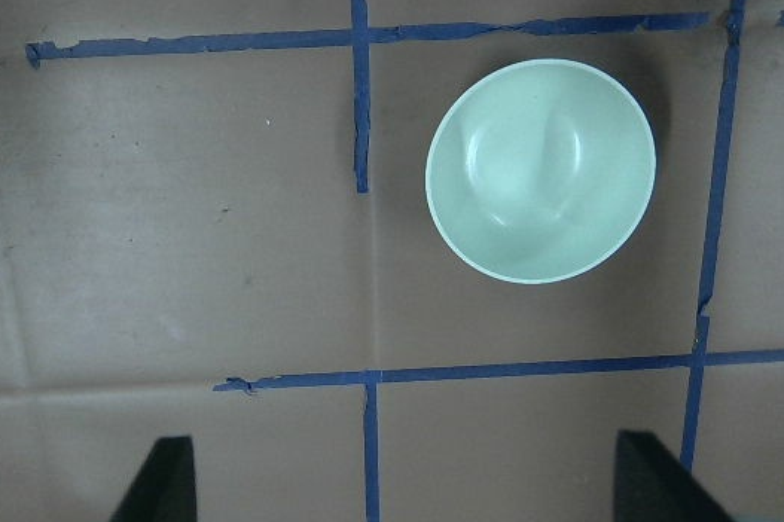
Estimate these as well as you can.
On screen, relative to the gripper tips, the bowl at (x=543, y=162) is higher.
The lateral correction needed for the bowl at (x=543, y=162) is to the right.
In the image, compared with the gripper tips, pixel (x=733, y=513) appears lower.
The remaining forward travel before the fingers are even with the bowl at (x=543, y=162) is 299 mm.
